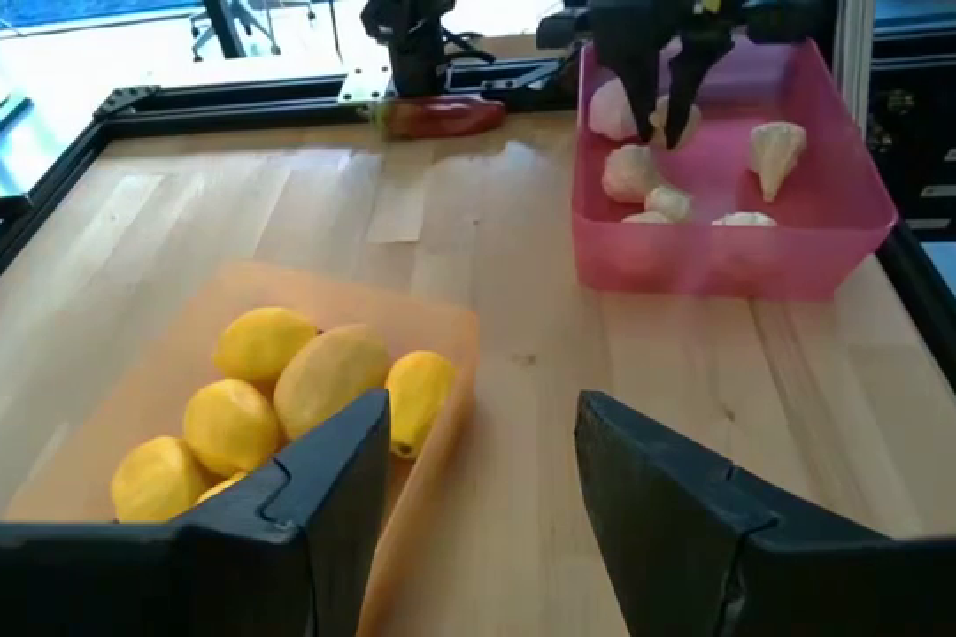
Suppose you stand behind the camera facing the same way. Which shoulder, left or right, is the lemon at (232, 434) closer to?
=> Left.
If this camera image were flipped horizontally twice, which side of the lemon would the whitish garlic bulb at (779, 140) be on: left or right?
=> Right.
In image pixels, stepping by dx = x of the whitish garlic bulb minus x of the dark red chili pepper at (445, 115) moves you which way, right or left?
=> Right.
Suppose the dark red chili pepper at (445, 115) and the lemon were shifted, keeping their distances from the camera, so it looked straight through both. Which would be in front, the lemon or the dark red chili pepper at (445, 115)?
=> The lemon.
